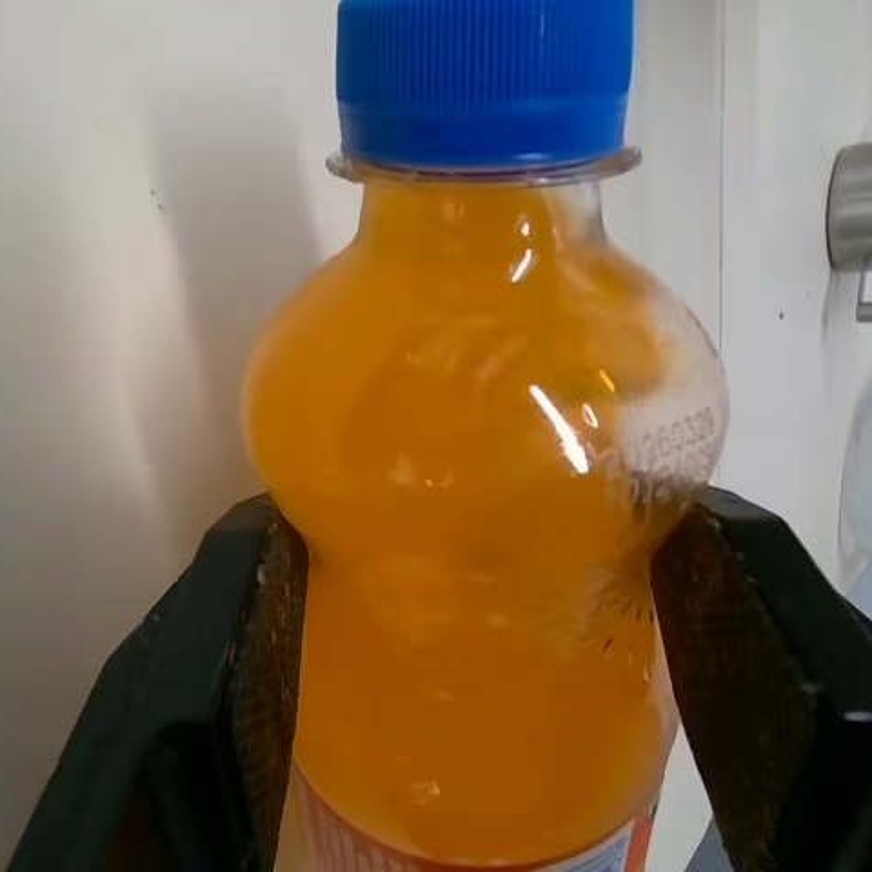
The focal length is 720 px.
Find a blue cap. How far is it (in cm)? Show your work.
Pixel: (449, 82)
Opposite edges: (338, 84), (629, 84)
Apparent span = 629 − 338 = 291 px
True span ≈ 2.8 cm
Distance = focal length × true span ÷ apparent span = 720 × 2.8 ÷ 291 = 6.9 cm
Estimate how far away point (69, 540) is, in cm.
10.0
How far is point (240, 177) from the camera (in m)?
0.117
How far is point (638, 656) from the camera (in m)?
0.086
